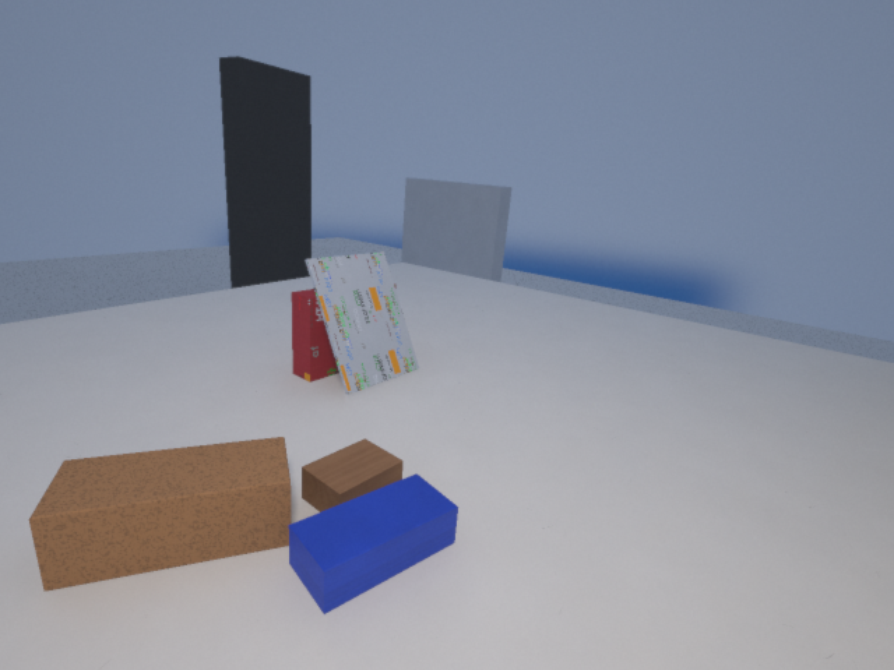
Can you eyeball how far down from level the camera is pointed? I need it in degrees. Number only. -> 18
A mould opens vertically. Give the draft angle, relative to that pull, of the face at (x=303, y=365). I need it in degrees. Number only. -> 0
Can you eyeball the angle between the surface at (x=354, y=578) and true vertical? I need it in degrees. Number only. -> 0
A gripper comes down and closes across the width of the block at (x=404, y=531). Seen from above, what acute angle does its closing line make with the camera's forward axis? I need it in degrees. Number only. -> 41
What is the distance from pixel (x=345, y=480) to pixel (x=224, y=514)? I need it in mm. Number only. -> 76
